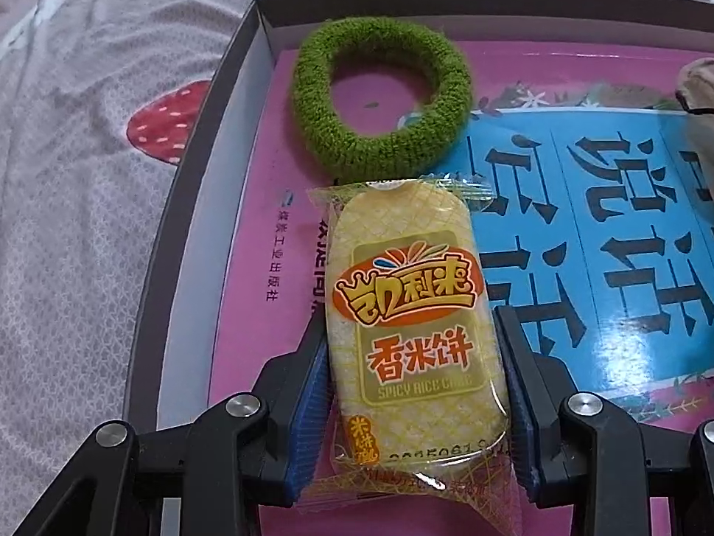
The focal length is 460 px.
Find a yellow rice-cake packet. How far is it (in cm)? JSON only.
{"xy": [411, 332], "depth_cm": 9.8}
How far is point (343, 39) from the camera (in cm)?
17.7
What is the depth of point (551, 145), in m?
0.169
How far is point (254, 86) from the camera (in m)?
0.178
